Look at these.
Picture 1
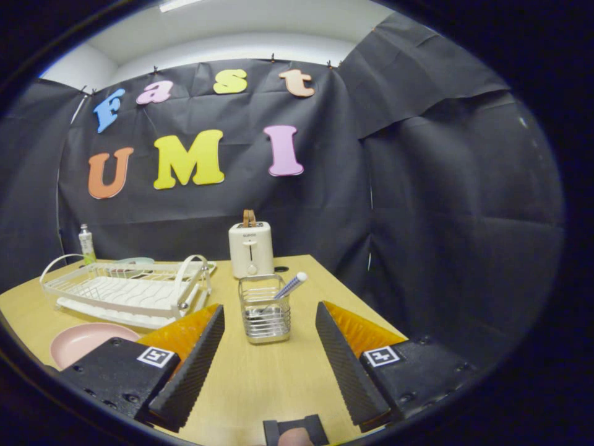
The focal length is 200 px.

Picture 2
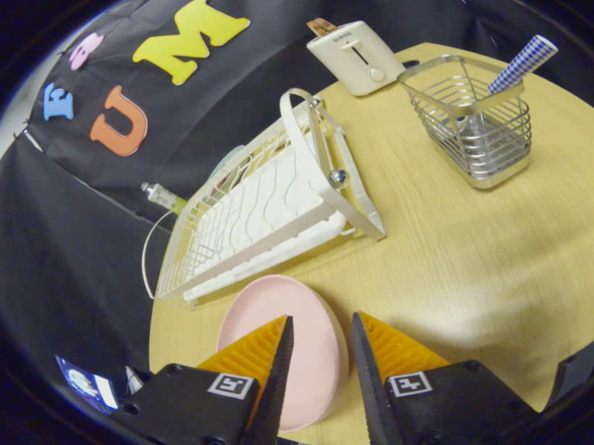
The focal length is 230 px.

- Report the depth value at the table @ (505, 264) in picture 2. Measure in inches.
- Its depth is about 4.4 inches.
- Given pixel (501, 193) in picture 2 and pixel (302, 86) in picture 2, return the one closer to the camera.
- It's pixel (501, 193) in picture 2.
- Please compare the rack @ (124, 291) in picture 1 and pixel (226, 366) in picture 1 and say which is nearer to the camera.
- Pixel (226, 366) in picture 1 sits closer.
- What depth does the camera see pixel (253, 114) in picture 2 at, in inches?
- It's about 27.2 inches away.
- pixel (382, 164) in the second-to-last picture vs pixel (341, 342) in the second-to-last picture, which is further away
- Pixel (382, 164) in the second-to-last picture, by depth.
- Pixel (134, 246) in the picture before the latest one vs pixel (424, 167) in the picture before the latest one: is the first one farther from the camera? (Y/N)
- Y
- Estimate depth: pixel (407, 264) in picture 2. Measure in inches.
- The depth is 6.8 inches.
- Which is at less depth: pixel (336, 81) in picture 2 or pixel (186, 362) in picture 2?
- It looks like pixel (186, 362) in picture 2 is nearer.
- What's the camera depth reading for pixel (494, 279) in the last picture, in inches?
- I'd estimate 4.4 inches.
